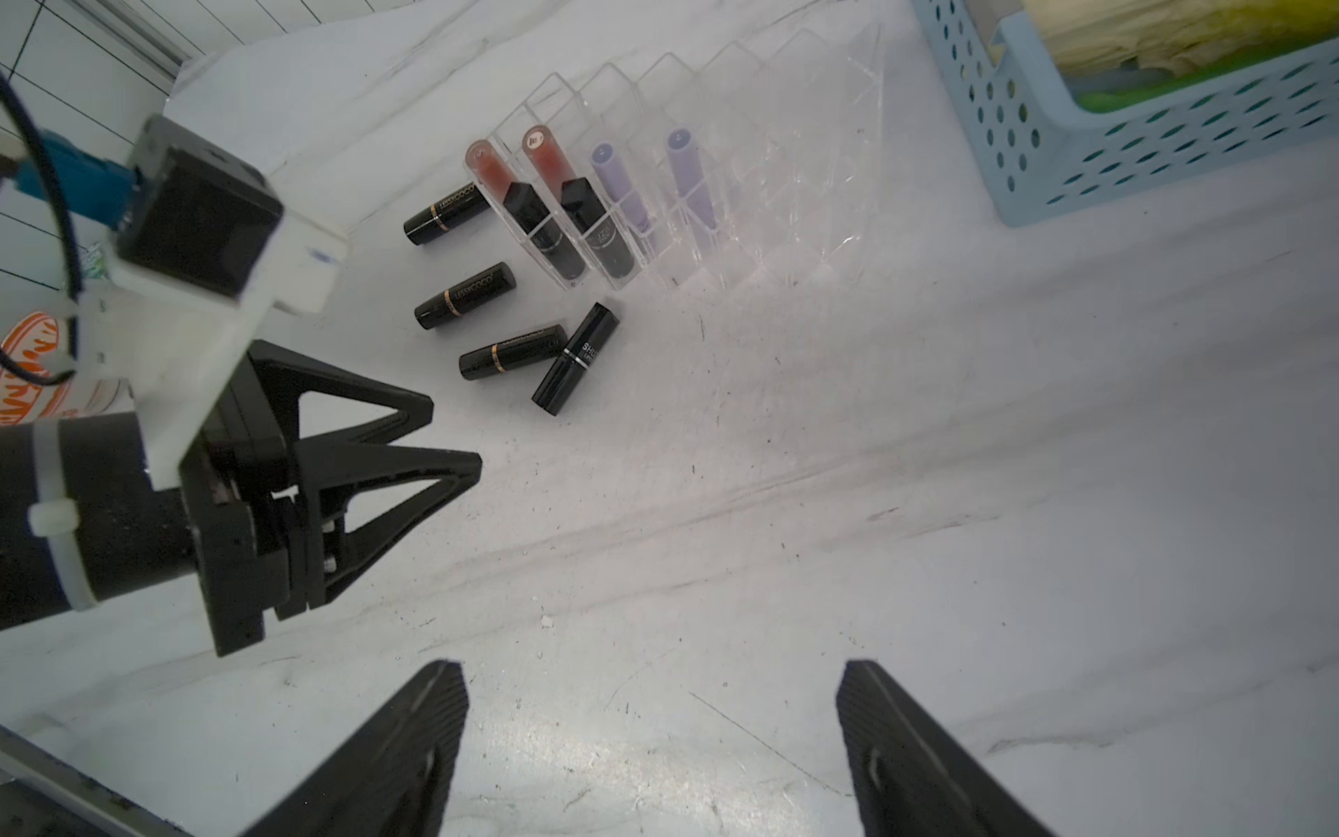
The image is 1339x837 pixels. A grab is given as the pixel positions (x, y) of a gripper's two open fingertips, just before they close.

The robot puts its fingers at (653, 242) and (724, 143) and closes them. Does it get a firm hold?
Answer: Yes

